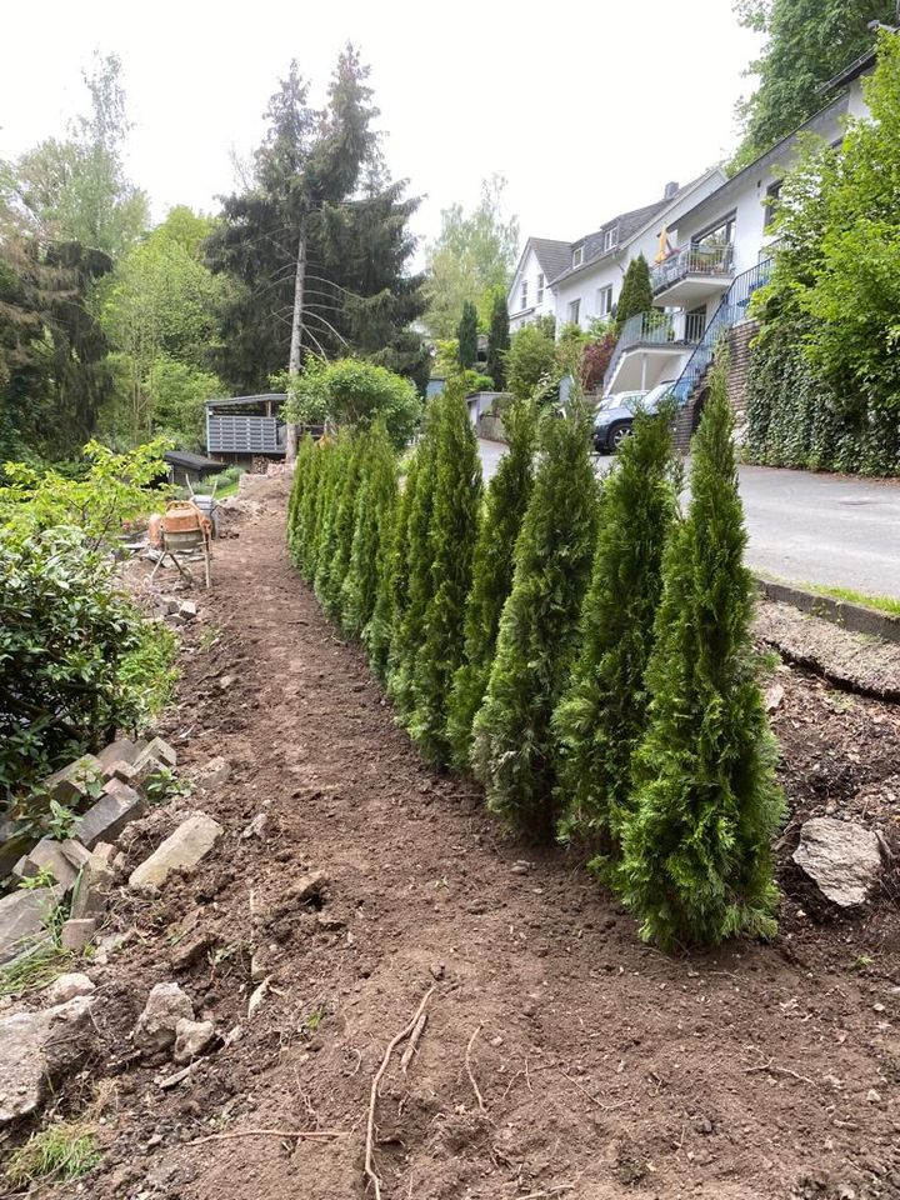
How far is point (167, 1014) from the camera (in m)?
2.445
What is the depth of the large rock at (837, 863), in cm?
234.0
